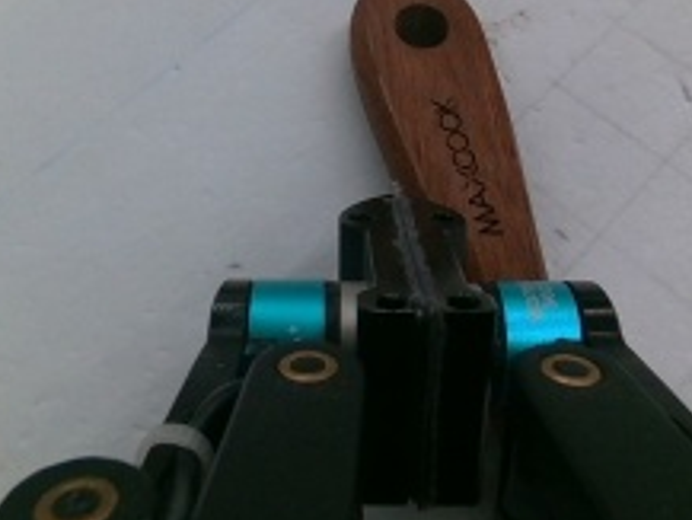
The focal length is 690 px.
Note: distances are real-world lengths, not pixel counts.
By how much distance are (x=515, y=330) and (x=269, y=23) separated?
90mm

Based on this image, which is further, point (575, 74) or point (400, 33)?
point (575, 74)

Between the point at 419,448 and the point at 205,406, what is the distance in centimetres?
2.4

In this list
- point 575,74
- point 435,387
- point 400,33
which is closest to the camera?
point 435,387

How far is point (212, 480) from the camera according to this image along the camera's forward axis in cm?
5.4

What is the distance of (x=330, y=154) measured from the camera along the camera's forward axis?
125mm

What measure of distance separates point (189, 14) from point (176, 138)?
30 millimetres

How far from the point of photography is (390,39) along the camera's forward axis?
0.357 ft

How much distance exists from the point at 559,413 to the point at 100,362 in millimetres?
76

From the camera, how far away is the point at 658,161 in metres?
0.122

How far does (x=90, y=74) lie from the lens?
0.134 metres

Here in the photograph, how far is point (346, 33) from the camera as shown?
136 mm

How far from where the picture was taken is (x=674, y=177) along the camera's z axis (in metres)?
0.121

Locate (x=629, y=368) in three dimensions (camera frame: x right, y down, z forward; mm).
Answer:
(30, 11, 75)

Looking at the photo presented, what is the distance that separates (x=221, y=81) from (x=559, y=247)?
2.75 inches

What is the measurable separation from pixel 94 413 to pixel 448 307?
0.211ft

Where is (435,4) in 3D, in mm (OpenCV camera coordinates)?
(14, -42, 111)

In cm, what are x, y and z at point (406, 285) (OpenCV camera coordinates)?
(0.7, 0.3, 7.8)

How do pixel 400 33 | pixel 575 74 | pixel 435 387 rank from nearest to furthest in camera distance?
pixel 435 387 < pixel 400 33 < pixel 575 74

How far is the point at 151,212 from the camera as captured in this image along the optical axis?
12.2 cm

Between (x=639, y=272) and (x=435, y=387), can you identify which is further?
(x=639, y=272)

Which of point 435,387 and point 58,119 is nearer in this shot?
point 435,387

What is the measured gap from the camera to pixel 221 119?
129mm
